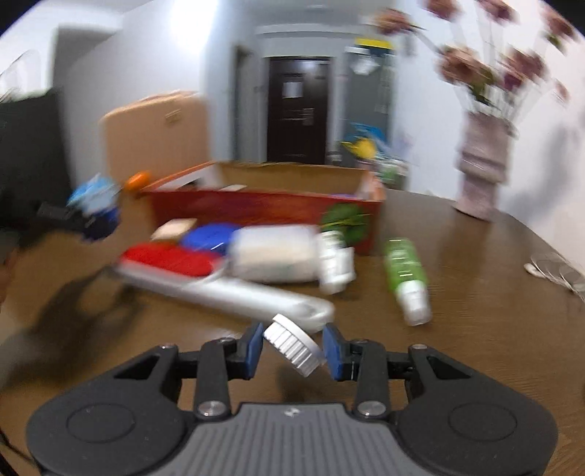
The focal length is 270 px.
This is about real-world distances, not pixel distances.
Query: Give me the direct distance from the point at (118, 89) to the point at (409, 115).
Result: roughly 11 feet
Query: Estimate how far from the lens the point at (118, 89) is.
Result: roughly 8 feet
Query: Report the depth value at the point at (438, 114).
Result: roughly 4 feet
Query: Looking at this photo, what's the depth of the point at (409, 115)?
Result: roughly 6 feet
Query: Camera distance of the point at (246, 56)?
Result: roughly 11 feet
